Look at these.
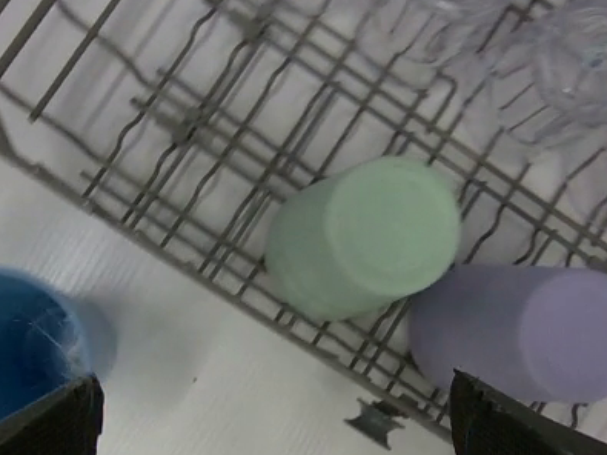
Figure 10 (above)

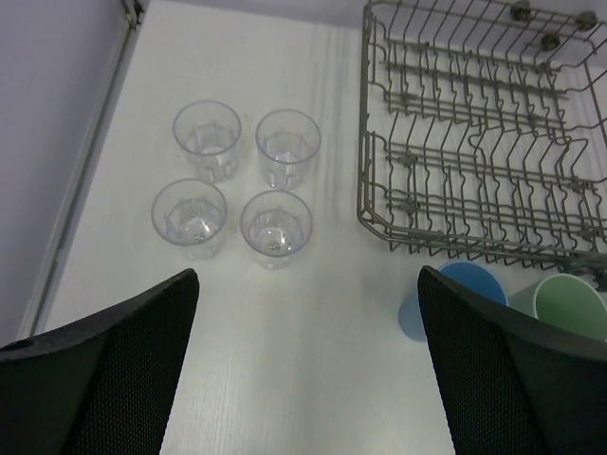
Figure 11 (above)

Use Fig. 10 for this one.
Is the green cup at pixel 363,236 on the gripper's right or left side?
right
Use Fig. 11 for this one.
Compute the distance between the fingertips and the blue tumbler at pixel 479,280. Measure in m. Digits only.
0.322
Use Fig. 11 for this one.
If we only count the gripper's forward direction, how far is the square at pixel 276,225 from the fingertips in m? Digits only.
0.251
